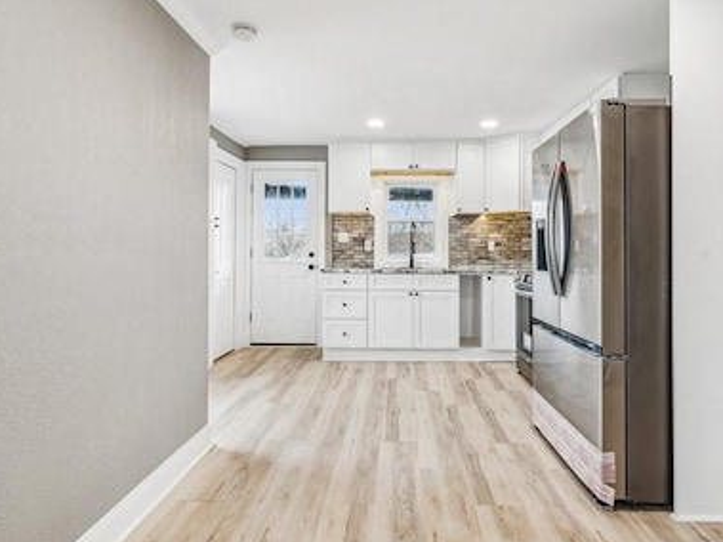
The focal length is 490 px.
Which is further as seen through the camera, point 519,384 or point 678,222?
point 519,384

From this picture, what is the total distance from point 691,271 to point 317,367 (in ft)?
11.4

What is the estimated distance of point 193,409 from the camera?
2.65 metres

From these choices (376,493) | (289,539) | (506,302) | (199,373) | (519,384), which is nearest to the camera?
(289,539)

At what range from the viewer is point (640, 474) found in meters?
2.07

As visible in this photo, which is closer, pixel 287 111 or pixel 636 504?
pixel 636 504

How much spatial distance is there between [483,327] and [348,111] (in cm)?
248

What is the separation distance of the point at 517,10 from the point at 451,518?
7.67ft

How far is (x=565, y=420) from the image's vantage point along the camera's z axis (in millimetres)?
2497

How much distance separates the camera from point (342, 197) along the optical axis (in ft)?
17.7

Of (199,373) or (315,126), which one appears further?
(315,126)

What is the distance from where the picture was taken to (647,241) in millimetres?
2024

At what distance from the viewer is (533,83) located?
341 centimetres

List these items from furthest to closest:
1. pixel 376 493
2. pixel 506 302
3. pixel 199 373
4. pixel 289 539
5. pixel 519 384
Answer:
pixel 506 302 > pixel 519 384 > pixel 199 373 > pixel 376 493 > pixel 289 539

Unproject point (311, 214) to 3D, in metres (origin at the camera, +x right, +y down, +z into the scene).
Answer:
(-0.55, -0.67, 5.70)

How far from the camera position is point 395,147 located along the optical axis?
17.4 feet

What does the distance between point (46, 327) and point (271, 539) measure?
1.11m

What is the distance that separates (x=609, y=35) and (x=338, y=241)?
365 cm

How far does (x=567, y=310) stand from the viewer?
7.90ft

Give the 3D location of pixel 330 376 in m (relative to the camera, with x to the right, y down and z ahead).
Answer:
(-0.25, 0.93, 4.43)

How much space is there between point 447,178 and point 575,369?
3326 mm

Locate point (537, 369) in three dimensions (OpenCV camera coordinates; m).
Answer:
(1.10, 0.60, 3.02)

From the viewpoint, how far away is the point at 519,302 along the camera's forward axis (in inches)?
179
